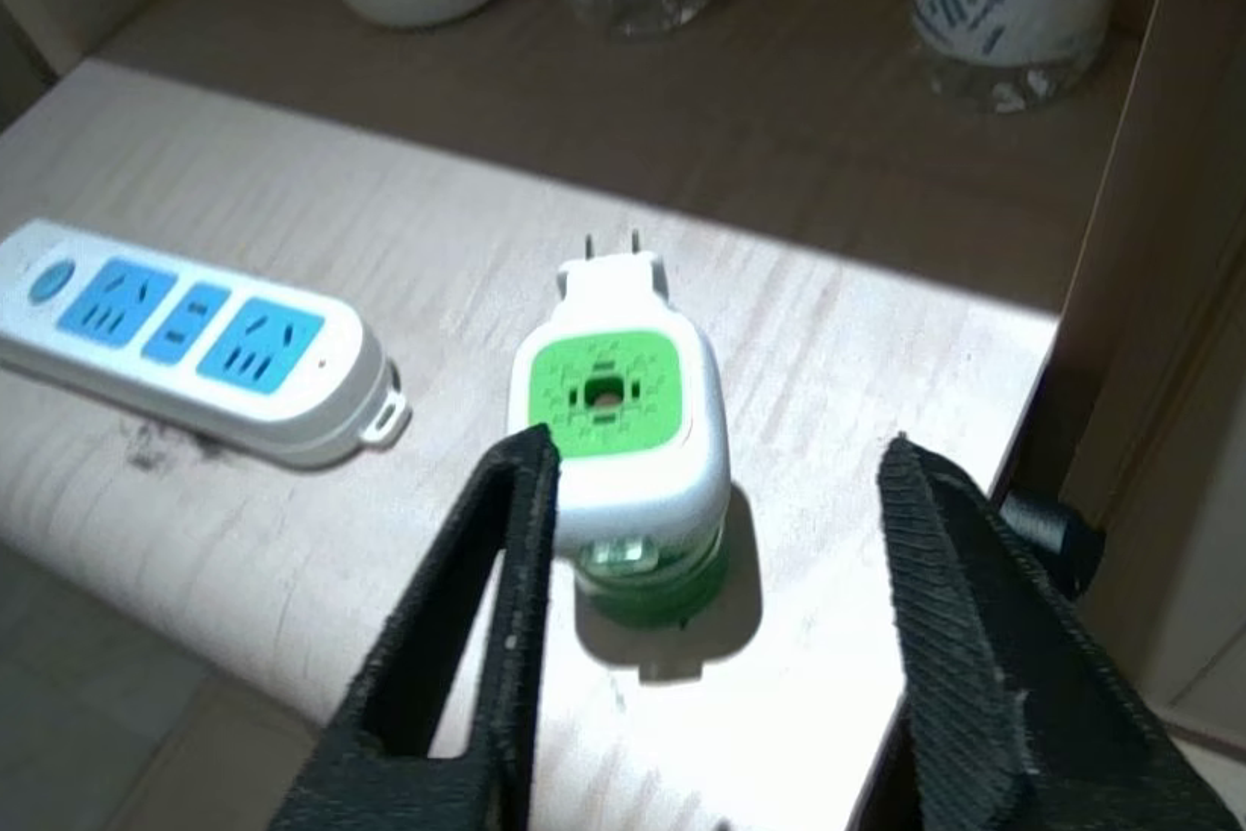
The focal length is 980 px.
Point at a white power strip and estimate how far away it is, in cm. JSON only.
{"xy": [240, 355], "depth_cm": 32.5}
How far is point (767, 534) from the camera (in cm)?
29.9
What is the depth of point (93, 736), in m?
1.10
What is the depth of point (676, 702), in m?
0.28
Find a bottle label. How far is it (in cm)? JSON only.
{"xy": [1014, 6], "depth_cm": 32.3}
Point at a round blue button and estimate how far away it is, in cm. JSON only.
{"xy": [50, 282], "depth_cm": 35.5}
